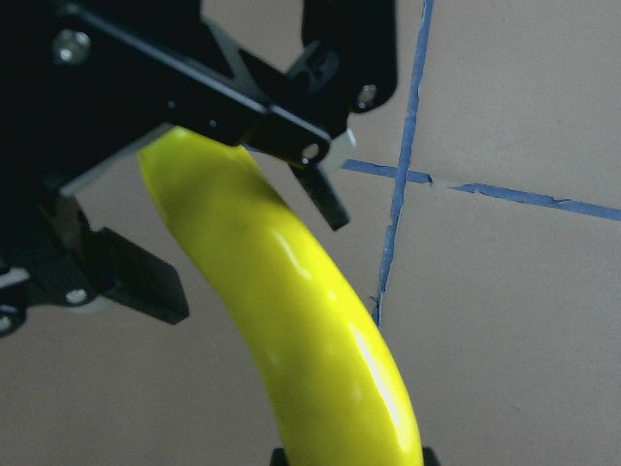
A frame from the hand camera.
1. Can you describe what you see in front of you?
A shiny yellow object shaped like a banana is right in front of me, close to the black parts of my gripper. Behind it is a plain greyish-brown surface marked with blue lines that cross each other.
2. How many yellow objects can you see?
I can see one yellow object.
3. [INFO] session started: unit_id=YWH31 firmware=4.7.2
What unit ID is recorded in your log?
YWH31
4. Tell me which of the spot at pixel (353, 25) and the spot at pixel (514, 116) is more distant from the lens.
Seen from the camera, of the spot at pixel (353, 25) and the spot at pixel (514, 116) the further one is the spot at pixel (514, 116).
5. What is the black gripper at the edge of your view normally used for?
Grasping and holding objects.
6. Please verify whether the lens is less than 20cm from the banana at (292, 292). (yes/no)
yes
7. Please give distance of the spot at pixel (332, 151) from the banana at (292, 292). (Unit: cm)
The straight-line distance between the spot at pixel (332, 151) and the banana at (292, 292) is 4.1cm.
8. How much more remote from the camera is the spot at pixel (447, 322) than the spot at pixel (30, 281)? (Unit: cm)
The extra depth of the spot at pixel (447, 322) over the spot at pixel (30, 281) is 22.8cm.
